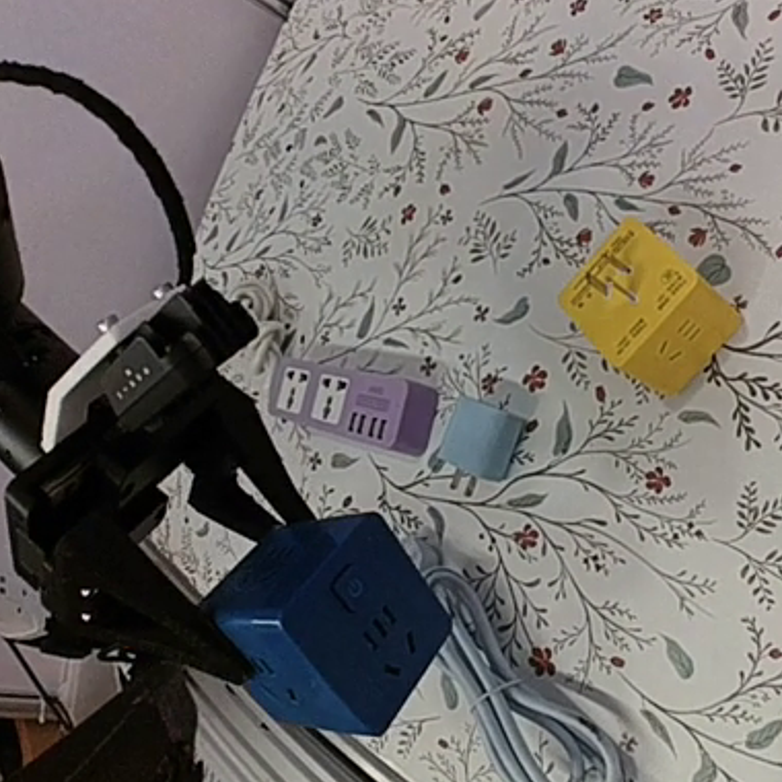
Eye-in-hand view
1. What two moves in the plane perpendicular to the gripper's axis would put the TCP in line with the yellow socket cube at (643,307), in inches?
right 2.9 inches, down 1.3 inches
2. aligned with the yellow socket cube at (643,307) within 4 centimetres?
no
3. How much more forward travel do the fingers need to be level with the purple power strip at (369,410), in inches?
~13.7 inches
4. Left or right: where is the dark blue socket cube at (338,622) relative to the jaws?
left
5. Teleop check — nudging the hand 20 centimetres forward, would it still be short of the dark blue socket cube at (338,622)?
no
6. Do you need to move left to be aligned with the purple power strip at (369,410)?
yes
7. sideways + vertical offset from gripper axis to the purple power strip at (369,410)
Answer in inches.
left 3.0 inches, down 5.9 inches
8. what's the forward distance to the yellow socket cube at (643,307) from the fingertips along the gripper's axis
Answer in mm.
~239 millimetres
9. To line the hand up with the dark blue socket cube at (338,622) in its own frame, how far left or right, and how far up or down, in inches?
left 1.8 inches, down 3.1 inches
